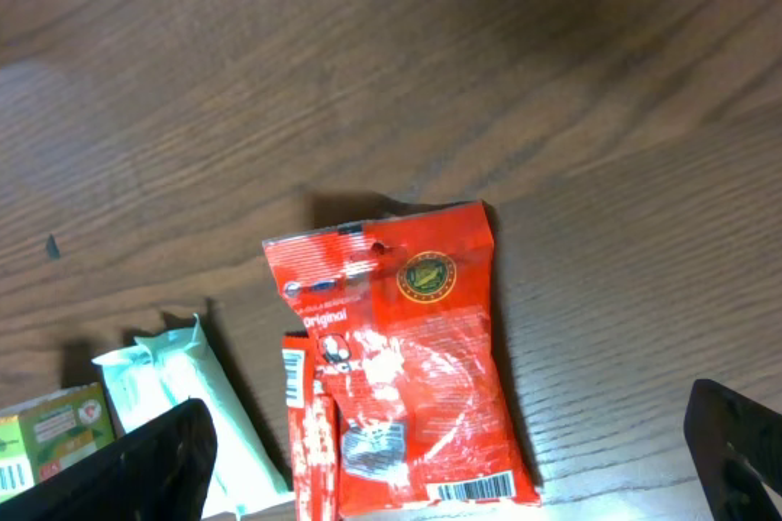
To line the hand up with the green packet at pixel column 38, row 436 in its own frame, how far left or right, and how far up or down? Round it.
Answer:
Move 23 cm to the left and 14 cm down.
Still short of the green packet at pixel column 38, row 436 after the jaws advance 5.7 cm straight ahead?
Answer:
yes
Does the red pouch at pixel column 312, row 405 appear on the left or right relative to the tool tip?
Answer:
left
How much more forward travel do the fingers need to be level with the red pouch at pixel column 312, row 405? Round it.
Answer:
Approximately 14 cm.
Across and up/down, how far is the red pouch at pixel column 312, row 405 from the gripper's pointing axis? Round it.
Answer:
The in-plane displacement from the gripper axis to the red pouch at pixel column 312, row 405 amounts to 7 cm to the left and 12 cm down.
